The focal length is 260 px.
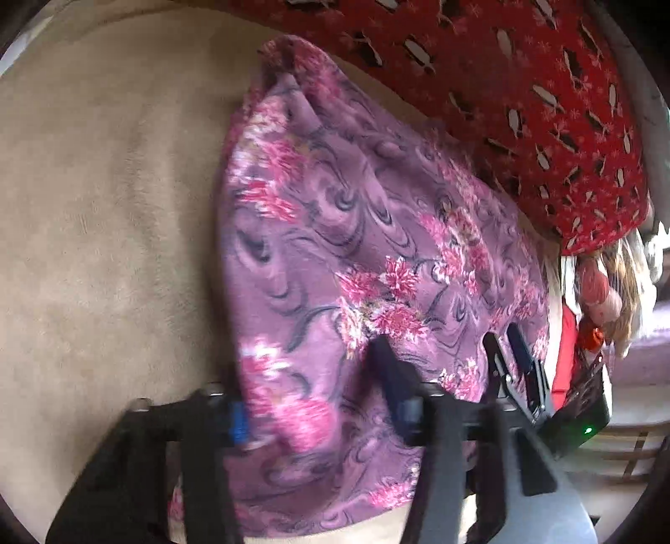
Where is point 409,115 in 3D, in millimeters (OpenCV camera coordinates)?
(83, -155, 206)

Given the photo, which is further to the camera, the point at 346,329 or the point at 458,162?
the point at 458,162

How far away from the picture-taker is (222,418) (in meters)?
0.069

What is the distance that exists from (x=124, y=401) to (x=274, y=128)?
0.150 metres

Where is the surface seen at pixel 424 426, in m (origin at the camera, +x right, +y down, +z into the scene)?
(0.032, 0.049, 0.068)

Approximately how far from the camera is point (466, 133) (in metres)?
0.265

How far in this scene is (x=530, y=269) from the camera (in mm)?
238

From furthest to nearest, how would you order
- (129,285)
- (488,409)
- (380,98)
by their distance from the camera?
(380,98) > (129,285) > (488,409)

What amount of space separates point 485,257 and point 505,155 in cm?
22.5

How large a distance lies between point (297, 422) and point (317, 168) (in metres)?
0.108

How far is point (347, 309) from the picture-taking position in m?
0.104

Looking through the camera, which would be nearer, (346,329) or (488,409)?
(488,409)

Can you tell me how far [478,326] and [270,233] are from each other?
16.2cm

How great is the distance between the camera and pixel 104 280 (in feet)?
0.283

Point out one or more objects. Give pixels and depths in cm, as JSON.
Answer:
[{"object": "beige blanket", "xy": [105, 230], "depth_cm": 8.7}]

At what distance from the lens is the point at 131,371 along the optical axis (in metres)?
0.088

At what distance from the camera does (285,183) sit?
0.347 ft

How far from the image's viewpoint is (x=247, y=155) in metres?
0.098
